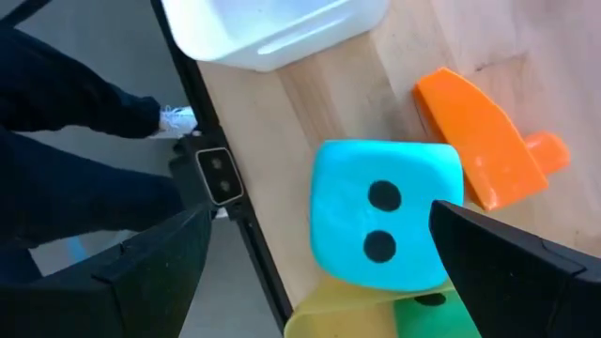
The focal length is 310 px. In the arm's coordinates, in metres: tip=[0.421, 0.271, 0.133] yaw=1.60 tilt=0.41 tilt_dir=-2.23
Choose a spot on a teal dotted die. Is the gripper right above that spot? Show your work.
Teal dotted die: at (380, 178)
Going straight down, the gripper lands at: (353, 193)
Offset right in the image ~ 0.014 m
Offset up in the image ~ 0.009 m
Image right, in the arm's axes = (cos(yaw), sin(yaw)) = (cos(1.60), sin(1.60)) = (-0.029, 1.000)
Image up, in the arm's axes = (-sin(yaw), cos(yaw)) = (-1.000, -0.029)
Move = offset right * image right + offset up * image up = 0.014 * (-0.029, 1.000) + 0.009 * (-1.000, -0.029) = (-0.009, 0.014) m
Target = tip + move = (0.421, 0.271) + (-0.009, 0.014) = (0.412, 0.285) m
Distance to move = sqrt((-0.009)**2 + 0.014**2) = 0.017 m
Lined up (within 0.02 m)? 0.017 < 0.02, so yes
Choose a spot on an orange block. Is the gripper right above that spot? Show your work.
Orange block: at (508, 162)
Going straight down, the gripper lands at: (353, 193)
Offset right in the image ~ 0.086 m
Offset up in the image ~ 0.015 m
Image right, in the arm's axes = (cos(yaw), sin(yaw)) = (cos(1.60), sin(1.60)) = (-0.029, 1.000)
Image up, in the arm's axes = (-sin(yaw), cos(yaw)) = (-1.000, -0.029)
Move = offset right * image right + offset up * image up = 0.086 * (-0.029, 1.000) + 0.015 * (-1.000, -0.029) = (-0.017, 0.086) m
Target = tip + move = (0.421, 0.271) + (-0.017, 0.086) = (0.404, 0.357) m
Distance to move = sqrt((-0.017)**2 + 0.086**2) = 0.088 m
Lined up (within 0.02 m)? 0.088 >= 0.02, so no
